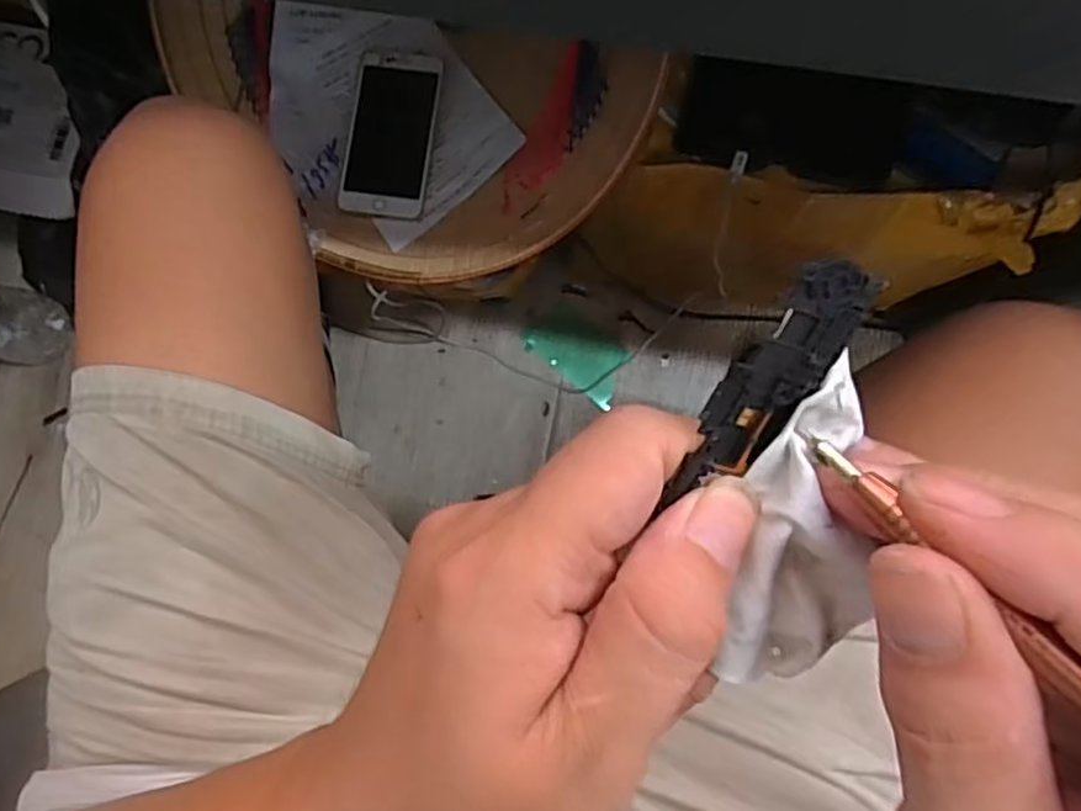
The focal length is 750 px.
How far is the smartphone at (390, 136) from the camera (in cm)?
67.2
